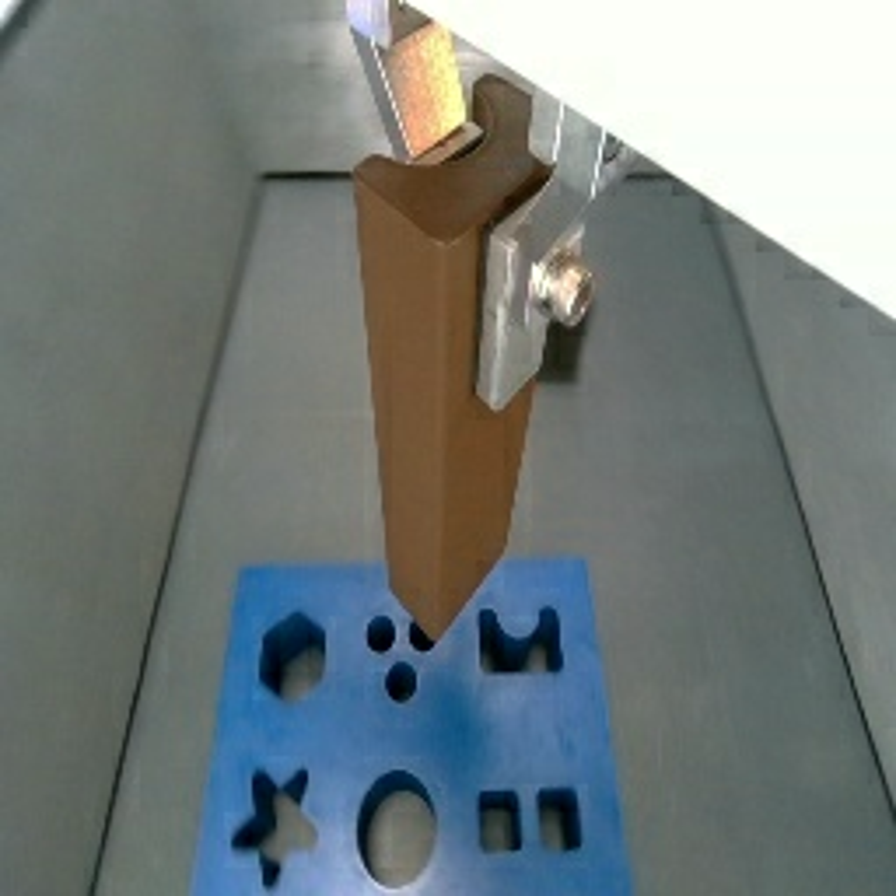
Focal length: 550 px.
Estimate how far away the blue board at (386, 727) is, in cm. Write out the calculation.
Real span ~ 22.6 cm
Endpoints: (218, 727), (607, 727)
Span in the image = 607 - 218 = 389 px
Depth = focal length * real span / span in the image = 550 * 22.6 / 389 = 32.0 cm
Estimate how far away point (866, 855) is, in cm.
33.3
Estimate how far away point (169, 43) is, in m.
0.555
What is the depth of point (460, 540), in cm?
19.3
